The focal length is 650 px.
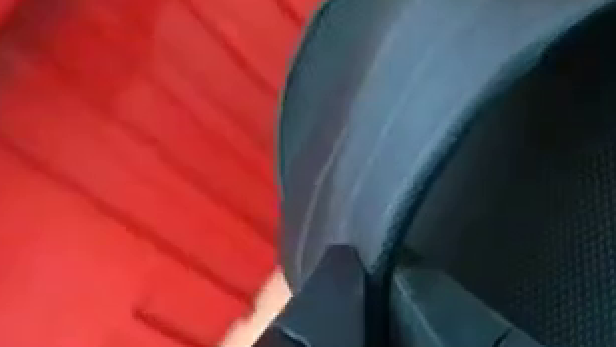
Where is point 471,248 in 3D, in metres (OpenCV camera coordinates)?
(0.032, 0.015, 0.130)

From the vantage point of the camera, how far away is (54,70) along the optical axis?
0.741ft

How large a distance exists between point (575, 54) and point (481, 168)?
0.028m

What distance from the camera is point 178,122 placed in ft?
0.862

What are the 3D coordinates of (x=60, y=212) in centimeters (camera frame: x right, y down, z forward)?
(-9.5, 1.5, 24.5)

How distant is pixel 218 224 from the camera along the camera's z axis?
0.951 feet

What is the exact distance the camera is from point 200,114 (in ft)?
0.877

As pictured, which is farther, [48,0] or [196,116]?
[196,116]

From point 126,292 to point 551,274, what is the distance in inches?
7.73

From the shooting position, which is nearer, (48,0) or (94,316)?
(48,0)

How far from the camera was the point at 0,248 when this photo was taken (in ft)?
0.773

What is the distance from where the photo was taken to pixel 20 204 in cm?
23.5

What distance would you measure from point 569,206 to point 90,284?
0.655ft

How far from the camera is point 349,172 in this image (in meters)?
0.118

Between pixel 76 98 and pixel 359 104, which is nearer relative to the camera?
pixel 359 104

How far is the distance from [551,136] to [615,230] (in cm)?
2.1

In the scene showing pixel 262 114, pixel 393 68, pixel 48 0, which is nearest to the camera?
pixel 393 68

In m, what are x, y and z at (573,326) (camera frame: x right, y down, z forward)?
(0.050, 0.029, 0.122)

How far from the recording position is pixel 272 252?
314 mm

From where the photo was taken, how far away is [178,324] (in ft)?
0.976

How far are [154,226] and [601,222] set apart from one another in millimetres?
191

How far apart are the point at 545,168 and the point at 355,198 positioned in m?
0.043

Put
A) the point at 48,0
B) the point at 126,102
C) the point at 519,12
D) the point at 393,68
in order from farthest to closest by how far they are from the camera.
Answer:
the point at 126,102
the point at 48,0
the point at 393,68
the point at 519,12
